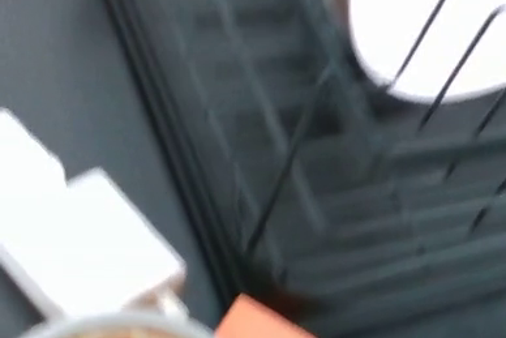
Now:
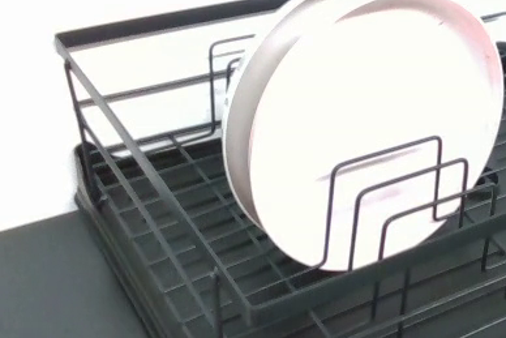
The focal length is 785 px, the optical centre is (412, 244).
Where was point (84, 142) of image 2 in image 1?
out of view
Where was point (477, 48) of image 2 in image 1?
out of view
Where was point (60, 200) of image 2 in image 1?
out of view
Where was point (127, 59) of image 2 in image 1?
out of view
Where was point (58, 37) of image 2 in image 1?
out of view
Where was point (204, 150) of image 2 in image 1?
out of view
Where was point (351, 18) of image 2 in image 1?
out of view
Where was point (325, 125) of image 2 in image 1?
out of view
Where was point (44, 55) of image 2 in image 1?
out of view
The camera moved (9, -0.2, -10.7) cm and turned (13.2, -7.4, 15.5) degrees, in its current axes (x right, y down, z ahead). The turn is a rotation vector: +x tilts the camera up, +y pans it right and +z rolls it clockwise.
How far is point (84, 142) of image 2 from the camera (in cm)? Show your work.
Match in image 1: out of view, so can't triangulate
Estimated depth ≈ 57.0 cm
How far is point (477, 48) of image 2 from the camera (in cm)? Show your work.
Match in image 1: out of view, so can't triangulate
Estimated depth ≈ 52.4 cm
